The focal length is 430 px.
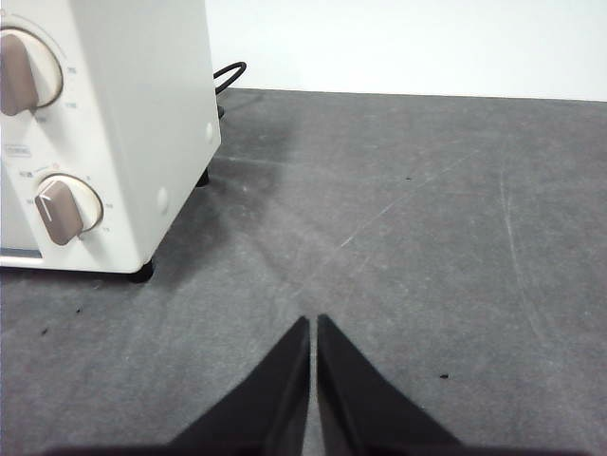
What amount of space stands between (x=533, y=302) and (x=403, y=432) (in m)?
0.267

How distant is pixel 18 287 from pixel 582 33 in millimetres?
723

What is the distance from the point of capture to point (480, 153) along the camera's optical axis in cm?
49.5

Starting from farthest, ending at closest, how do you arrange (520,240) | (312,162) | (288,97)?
(288,97), (312,162), (520,240)

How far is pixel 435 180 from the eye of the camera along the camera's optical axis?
441 mm

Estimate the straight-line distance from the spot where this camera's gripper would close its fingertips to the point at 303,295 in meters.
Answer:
0.179

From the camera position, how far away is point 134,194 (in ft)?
0.838

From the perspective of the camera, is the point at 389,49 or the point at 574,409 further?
the point at 389,49

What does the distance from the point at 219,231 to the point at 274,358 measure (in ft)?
0.920

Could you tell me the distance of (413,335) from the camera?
0.271 metres

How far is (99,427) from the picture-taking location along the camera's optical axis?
8.64 inches

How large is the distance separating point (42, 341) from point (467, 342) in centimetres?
26.3

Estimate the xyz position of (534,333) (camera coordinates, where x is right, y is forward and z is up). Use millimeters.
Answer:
(142, 273, -68)

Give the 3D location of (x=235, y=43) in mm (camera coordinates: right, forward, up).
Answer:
(-114, 647, 276)

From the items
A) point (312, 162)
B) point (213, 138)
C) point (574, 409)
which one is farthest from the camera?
point (312, 162)

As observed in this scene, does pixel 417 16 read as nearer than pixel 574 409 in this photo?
No

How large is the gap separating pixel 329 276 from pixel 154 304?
0.124 metres

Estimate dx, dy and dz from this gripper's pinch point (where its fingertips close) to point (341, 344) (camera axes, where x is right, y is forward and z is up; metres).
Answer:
(0.006, -0.022, 0.002)

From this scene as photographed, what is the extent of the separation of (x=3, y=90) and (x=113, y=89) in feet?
0.162

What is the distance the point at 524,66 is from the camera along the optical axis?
626 millimetres

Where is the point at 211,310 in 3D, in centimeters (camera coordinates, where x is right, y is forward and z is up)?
(-6.7, 28.8, -5.6)

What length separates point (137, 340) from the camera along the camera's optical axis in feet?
0.875

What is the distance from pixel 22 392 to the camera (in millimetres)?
235

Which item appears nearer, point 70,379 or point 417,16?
point 70,379

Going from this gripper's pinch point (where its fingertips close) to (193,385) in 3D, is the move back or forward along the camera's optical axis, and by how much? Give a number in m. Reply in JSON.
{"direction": "forward", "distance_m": 0.118}

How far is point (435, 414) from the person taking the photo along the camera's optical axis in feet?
0.744

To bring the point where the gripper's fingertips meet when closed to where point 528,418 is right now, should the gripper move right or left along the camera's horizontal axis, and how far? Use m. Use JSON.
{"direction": "right", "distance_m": 0.113}
